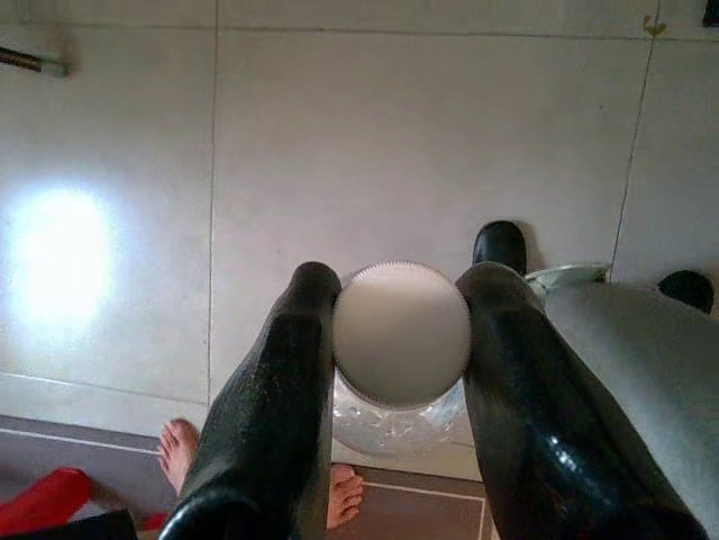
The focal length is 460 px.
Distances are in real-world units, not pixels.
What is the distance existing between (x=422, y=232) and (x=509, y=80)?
230 millimetres

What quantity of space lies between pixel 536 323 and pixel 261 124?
2.155 feet

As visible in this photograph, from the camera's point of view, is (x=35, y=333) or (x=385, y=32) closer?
(x=385, y=32)

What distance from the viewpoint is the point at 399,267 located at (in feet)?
0.303

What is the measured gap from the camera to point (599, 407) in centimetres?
6.1

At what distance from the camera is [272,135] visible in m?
0.668

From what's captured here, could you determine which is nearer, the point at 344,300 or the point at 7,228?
the point at 344,300

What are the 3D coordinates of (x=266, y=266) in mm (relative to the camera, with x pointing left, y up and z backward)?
(149, 3, -702)

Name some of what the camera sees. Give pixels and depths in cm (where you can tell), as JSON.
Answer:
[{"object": "tiled floor", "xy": [135, 136]}, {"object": "pale ribbed lid", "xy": [400, 334], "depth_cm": 8.4}]

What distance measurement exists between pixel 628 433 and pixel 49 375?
0.962 metres

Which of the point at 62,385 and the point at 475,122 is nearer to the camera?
the point at 475,122

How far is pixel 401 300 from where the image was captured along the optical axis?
3.43 inches

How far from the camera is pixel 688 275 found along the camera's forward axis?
596 mm

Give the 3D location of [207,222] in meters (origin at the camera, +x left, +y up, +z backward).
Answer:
(0.243, 0.071, -0.708)

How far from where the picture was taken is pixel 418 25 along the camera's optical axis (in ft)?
1.993

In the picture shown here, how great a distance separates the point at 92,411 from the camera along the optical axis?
80.0cm

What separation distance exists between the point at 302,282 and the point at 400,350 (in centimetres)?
2.4

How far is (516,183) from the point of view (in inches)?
24.48
